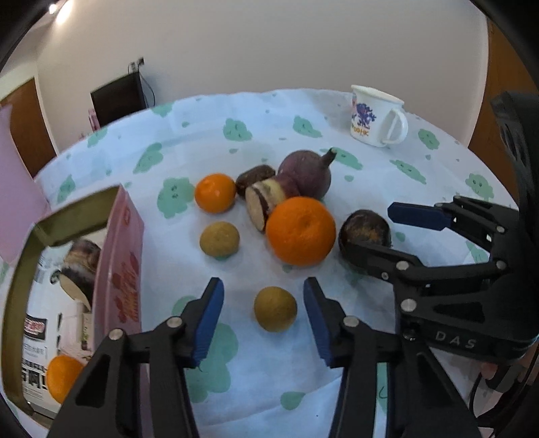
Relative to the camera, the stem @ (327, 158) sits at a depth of 0.161 metres.
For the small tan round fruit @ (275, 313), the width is 0.025 metres.
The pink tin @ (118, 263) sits 0.111 metres from the camera.
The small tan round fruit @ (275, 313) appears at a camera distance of 0.105 metres.
